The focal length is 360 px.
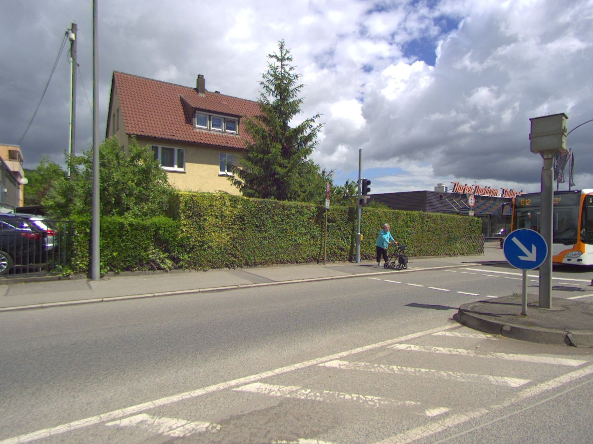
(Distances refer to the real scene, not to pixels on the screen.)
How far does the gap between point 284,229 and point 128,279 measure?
5.26 metres

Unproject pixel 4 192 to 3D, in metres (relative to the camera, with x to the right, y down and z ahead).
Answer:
(-24.66, -2.43, 29.74)

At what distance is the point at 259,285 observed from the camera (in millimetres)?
8919

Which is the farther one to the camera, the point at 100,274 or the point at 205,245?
the point at 205,245

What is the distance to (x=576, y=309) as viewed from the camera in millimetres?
6176

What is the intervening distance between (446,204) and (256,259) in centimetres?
2577

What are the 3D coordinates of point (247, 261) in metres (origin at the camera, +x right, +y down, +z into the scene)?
(-1.57, 1.20, 11.59)

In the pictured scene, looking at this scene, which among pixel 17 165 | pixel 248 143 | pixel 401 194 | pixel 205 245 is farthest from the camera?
pixel 17 165

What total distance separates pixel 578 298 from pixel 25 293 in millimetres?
10503

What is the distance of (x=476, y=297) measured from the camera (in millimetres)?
7667

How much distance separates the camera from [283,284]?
898cm

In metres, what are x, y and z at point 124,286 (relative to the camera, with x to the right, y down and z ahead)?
(-3.83, 1.37, 7.93)

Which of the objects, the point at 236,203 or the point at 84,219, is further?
the point at 236,203

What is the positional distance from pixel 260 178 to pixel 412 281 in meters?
8.44

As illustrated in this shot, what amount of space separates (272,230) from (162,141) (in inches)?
545

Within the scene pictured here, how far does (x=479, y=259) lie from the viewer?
15925mm

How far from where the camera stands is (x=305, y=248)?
12.9 meters

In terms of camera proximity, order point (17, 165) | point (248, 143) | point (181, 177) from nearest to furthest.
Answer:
point (248, 143) → point (181, 177) → point (17, 165)

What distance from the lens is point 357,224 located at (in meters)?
14.4

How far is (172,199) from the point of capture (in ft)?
33.8

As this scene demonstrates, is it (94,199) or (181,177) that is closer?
(94,199)

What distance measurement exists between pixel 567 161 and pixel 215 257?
112ft

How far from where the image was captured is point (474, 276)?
1083 centimetres
